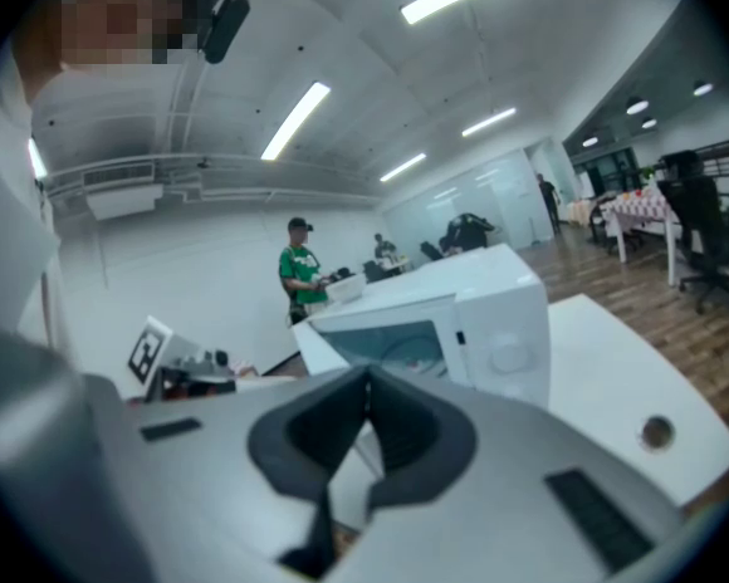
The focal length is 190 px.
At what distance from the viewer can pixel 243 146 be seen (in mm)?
2367

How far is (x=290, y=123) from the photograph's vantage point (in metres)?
1.539

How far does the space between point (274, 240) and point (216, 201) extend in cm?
123.5

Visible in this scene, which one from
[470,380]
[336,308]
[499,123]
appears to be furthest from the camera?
[499,123]

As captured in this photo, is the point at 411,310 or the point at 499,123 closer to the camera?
the point at 411,310

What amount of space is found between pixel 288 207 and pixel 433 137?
167.66 inches

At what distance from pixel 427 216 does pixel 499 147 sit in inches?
104.66

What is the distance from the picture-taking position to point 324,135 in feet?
10.004

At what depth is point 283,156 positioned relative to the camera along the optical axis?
10.552ft

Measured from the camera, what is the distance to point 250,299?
2.757 metres

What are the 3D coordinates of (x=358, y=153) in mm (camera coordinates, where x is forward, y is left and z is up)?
(4173, 154, 3562)

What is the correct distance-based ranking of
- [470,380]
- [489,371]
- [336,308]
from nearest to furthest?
[489,371] → [470,380] → [336,308]

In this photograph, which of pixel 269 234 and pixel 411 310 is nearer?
pixel 411 310

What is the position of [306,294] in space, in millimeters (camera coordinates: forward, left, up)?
(1920, 606, -37)

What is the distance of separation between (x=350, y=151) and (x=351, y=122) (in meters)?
1.028

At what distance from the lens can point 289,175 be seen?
11.248 feet

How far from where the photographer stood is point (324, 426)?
73 millimetres

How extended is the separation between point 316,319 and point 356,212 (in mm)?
5244

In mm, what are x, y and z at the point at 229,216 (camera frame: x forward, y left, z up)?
(2647, 2296, 1221)

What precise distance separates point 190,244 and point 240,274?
90.7cm

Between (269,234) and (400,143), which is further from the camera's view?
(400,143)

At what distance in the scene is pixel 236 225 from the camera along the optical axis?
107.76 inches

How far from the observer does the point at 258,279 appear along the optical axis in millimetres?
2892
